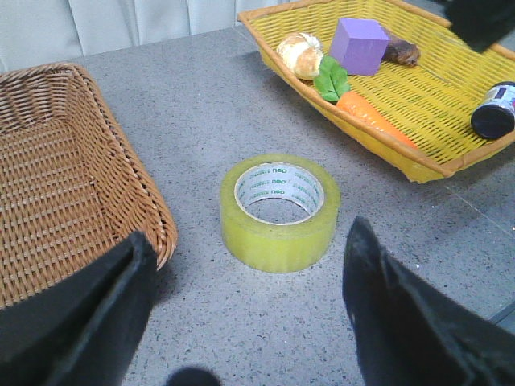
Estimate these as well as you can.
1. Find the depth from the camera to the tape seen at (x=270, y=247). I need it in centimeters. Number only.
32.9
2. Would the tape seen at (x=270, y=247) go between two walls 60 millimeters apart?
No
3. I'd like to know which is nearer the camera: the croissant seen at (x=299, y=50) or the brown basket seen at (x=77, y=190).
brown basket
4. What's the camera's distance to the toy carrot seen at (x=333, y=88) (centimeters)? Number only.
51.5
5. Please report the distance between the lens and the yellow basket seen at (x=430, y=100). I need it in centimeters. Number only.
56.0
